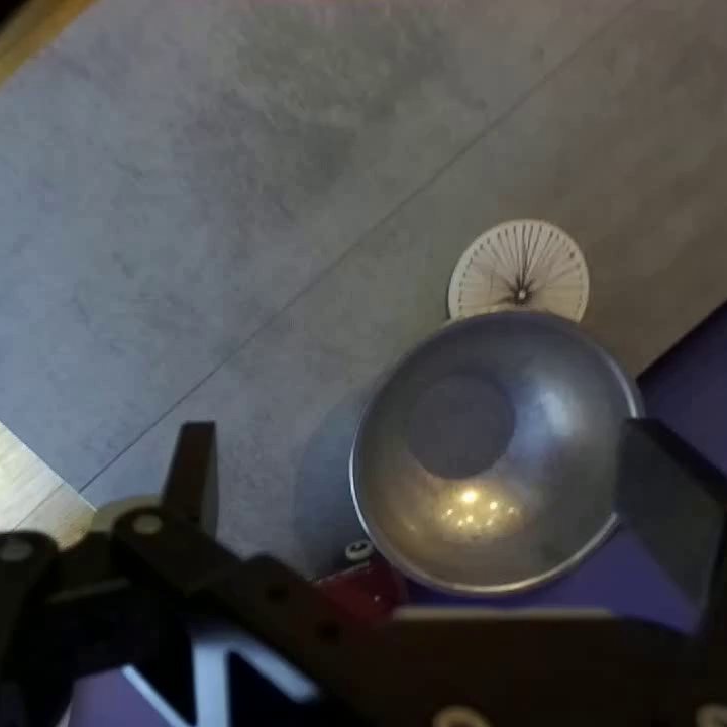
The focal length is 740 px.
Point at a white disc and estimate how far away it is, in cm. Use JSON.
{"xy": [520, 269], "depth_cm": 51.7}
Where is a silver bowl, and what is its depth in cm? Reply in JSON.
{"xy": [502, 405], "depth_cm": 53.9}
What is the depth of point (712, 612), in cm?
8.8
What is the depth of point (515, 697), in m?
0.082
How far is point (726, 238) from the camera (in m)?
0.543
